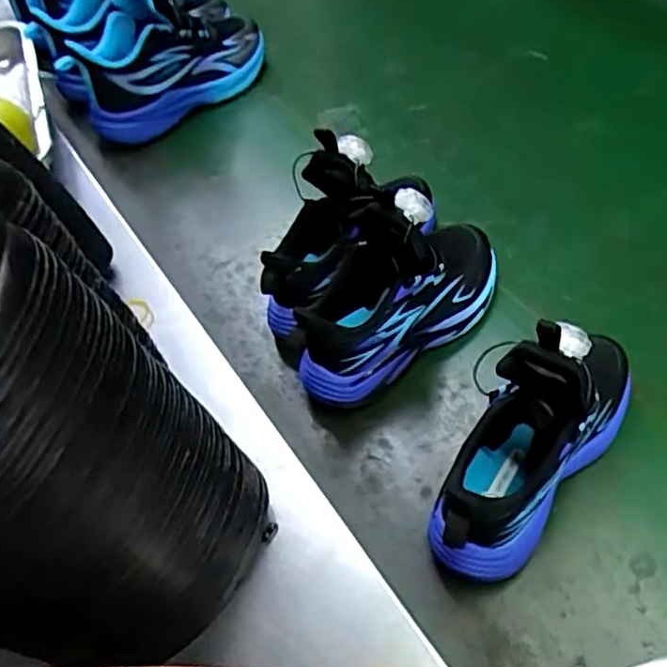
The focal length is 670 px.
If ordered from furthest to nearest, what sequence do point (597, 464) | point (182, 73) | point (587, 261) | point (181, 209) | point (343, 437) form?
1. point (182, 73)
2. point (181, 209)
3. point (587, 261)
4. point (343, 437)
5. point (597, 464)

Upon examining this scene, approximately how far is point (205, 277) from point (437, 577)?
0.373m

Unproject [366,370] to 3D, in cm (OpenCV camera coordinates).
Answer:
(2.6, 2.9, 51.6)

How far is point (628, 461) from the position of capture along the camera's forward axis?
468 millimetres

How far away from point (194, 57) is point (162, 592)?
667 mm

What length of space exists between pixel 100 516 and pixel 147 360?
78mm

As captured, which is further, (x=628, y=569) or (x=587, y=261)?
(x=587, y=261)

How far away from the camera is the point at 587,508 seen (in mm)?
450

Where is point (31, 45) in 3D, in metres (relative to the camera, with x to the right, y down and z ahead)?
(-0.399, -0.383, 0.978)

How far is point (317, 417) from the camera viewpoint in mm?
538

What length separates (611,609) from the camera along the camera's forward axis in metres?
0.407

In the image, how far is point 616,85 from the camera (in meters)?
0.731

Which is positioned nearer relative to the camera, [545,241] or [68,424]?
[68,424]

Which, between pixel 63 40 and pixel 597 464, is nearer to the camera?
pixel 597 464

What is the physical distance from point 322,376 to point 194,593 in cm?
18.7

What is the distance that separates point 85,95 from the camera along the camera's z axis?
864 mm

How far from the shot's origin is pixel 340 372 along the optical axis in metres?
0.510

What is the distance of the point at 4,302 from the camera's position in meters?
0.273

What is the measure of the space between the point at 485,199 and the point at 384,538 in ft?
1.321

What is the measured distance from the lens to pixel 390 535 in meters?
0.466

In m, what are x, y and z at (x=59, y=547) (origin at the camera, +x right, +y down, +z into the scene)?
(-0.125, 0.099, 0.320)

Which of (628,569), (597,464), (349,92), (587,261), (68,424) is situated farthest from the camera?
(349,92)

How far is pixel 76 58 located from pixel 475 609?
0.717m
